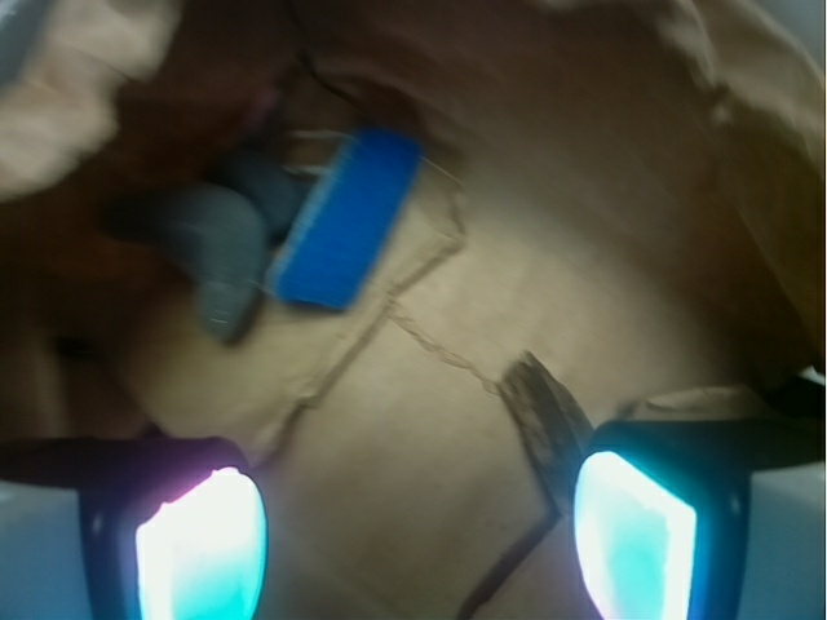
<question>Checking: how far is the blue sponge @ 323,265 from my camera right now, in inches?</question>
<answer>5.8 in.</answer>
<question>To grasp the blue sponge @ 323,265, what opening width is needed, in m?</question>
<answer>0.030 m.</answer>
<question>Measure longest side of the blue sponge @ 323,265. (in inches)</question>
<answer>2.6 in.</answer>
